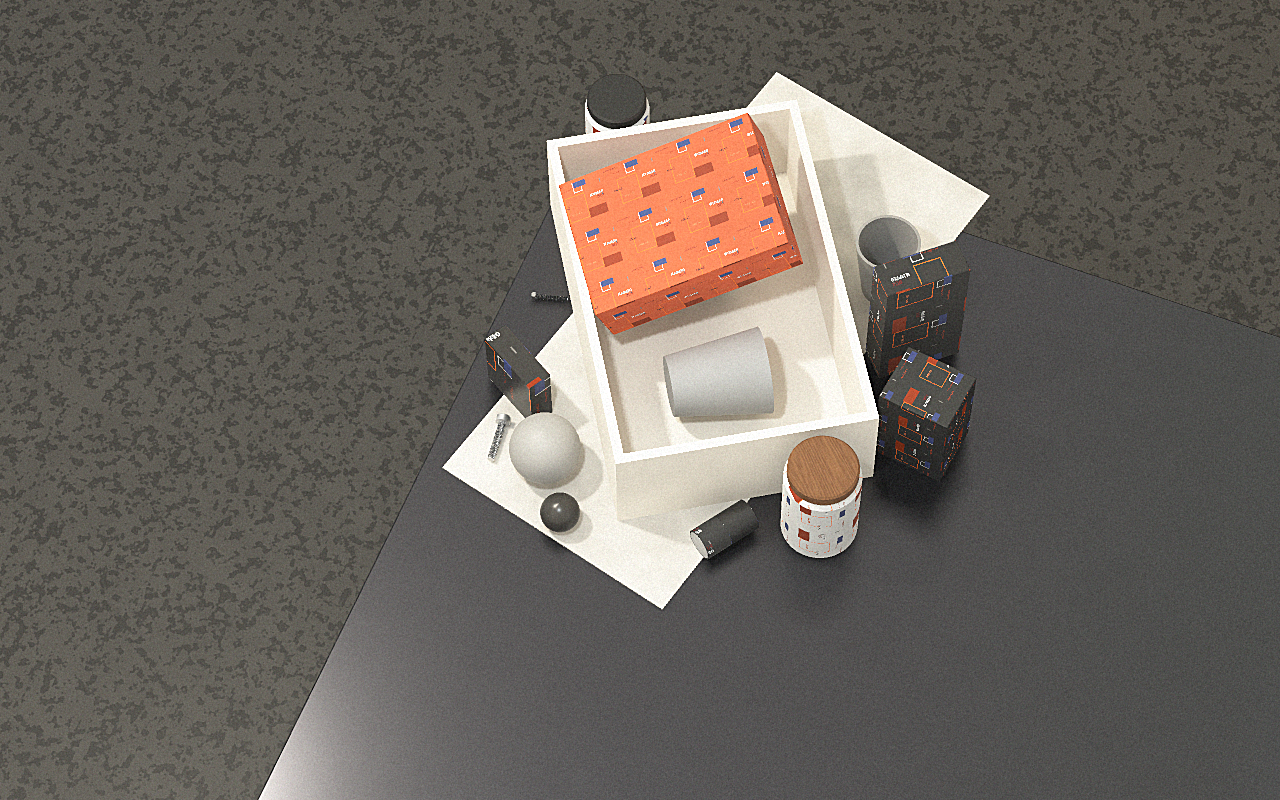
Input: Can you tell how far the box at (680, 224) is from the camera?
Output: 11.0 feet
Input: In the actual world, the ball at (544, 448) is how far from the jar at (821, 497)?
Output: 0.9 feet
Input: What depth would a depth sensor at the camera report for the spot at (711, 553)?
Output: 10.9 feet
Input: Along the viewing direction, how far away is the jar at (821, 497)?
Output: 10.6 feet
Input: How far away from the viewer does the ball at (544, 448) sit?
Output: 11.0 feet
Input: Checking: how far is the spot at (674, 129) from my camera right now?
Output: 11.4 feet
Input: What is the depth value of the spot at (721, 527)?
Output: 10.9 feet
